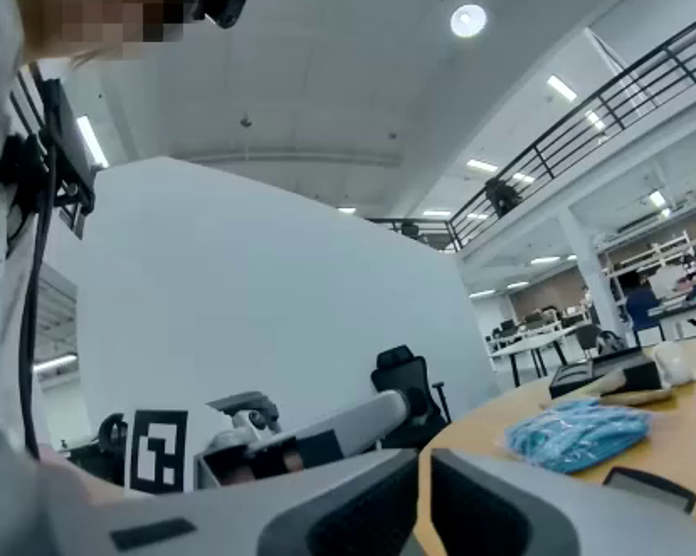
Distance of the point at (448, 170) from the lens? Approximately 5.08 metres.
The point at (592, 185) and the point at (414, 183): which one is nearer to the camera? The point at (592, 185).
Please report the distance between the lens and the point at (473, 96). It's 3.65 metres away.
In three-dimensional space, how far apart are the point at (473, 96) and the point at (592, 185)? Best guess: 2.50 metres.
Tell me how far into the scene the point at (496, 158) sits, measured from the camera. Roughly 4.61 metres from the viewpoint.
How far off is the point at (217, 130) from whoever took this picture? About 4.31 metres.
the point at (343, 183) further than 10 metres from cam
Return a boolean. False
